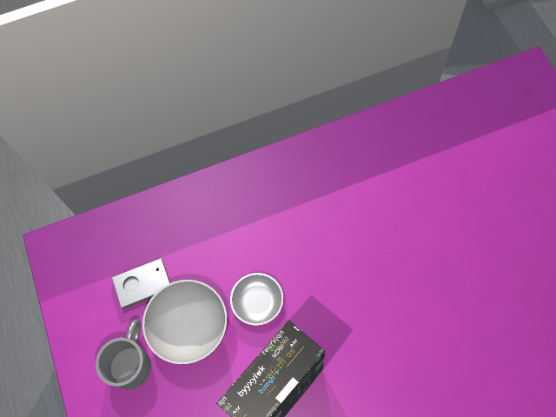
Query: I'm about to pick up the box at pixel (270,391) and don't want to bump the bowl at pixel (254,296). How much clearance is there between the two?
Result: 5 centimeters
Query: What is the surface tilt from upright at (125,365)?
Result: 90 deg
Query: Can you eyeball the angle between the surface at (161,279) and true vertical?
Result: 90 deg
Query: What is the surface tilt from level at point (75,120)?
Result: 90 deg
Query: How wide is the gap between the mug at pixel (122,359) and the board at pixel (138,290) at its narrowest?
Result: 4 centimeters
